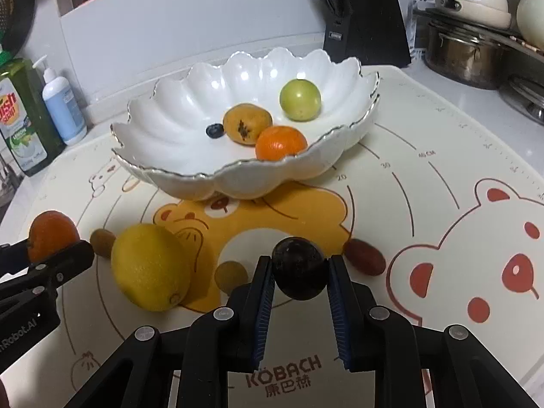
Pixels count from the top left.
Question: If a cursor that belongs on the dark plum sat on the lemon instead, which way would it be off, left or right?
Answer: left

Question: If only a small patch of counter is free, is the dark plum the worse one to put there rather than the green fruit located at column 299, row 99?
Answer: no

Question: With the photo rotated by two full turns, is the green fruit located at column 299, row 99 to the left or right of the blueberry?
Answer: right

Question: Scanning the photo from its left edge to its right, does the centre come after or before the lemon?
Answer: after

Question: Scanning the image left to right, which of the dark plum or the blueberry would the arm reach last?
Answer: the dark plum

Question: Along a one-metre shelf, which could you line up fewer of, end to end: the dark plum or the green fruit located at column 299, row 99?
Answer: the green fruit

